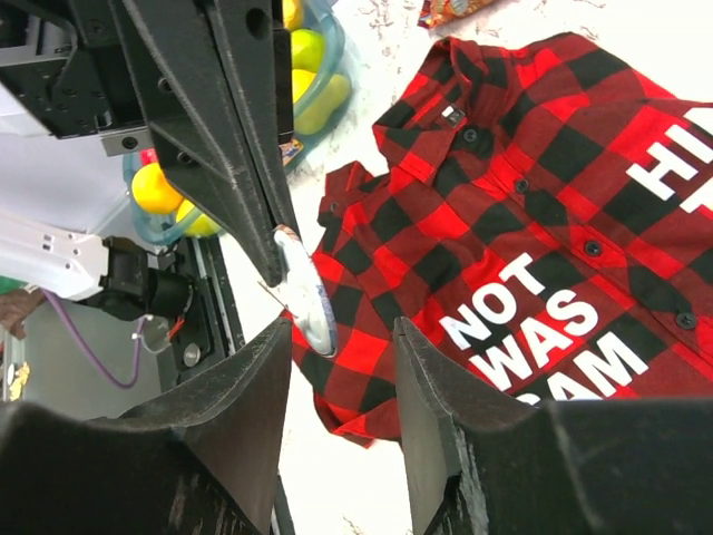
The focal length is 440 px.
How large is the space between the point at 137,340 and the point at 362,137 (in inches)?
17.50

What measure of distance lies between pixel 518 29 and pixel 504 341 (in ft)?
1.029

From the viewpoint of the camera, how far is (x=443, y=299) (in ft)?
1.327

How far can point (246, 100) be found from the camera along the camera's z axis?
13.6 centimetres

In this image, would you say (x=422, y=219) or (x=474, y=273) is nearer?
(x=474, y=273)

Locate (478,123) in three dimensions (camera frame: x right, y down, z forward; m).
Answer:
(0.113, -0.140, 0.415)

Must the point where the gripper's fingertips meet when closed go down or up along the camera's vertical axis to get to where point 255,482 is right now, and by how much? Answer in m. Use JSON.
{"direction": "down", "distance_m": 0.028}

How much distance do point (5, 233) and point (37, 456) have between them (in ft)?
1.553

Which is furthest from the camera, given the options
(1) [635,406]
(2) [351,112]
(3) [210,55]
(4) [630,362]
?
(2) [351,112]

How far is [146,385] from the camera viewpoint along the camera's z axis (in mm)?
618

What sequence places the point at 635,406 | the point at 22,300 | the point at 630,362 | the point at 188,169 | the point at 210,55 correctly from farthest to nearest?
the point at 22,300 → the point at 630,362 → the point at 188,169 → the point at 210,55 → the point at 635,406

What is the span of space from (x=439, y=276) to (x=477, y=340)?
2.61 inches

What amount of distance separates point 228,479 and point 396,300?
0.345 metres

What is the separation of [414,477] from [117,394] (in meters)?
0.677

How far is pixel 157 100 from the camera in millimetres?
157

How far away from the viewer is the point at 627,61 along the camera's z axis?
37.5 centimetres

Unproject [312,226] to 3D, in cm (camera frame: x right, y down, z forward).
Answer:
(-5.6, -5.1, 52.4)

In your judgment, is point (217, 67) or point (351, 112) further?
point (351, 112)

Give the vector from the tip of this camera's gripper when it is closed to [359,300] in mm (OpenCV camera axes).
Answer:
(6, 11, 286)

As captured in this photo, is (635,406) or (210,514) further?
(210,514)

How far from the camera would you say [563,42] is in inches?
15.63

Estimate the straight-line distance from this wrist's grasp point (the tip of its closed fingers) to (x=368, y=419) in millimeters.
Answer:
261

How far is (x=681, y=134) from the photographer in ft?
0.980

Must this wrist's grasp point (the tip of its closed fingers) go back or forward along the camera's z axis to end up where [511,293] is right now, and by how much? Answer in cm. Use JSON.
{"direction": "forward", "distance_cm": 22.1}

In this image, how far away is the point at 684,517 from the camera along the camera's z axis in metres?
0.029

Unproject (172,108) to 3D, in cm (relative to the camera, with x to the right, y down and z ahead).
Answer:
(-6.9, -5.9, 16.0)

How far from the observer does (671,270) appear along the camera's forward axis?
12.31 inches
